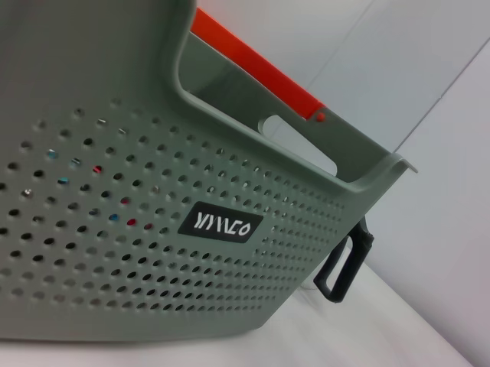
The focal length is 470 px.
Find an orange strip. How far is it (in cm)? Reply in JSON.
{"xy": [207, 28], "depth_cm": 47.0}
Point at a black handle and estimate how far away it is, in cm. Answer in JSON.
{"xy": [363, 238], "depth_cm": 52.8}
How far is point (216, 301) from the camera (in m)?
0.310
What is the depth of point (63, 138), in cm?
17.8
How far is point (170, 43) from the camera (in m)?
0.172
